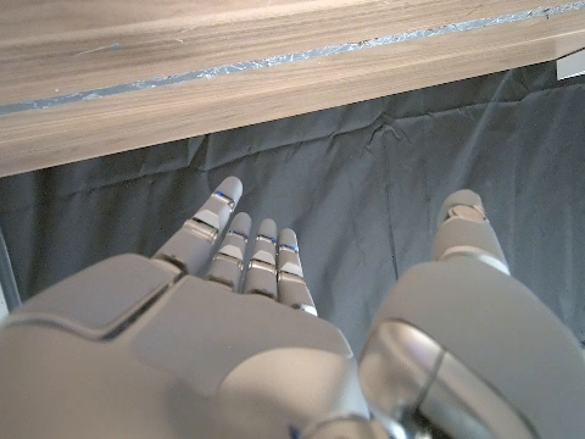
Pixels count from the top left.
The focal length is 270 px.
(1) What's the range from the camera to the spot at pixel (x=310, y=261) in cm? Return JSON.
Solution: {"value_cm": 60.4}
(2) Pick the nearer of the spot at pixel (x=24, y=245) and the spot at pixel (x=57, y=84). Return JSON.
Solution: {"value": "spot at pixel (x=57, y=84)"}
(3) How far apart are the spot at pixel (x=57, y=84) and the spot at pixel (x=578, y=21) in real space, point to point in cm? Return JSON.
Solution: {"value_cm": 66.1}
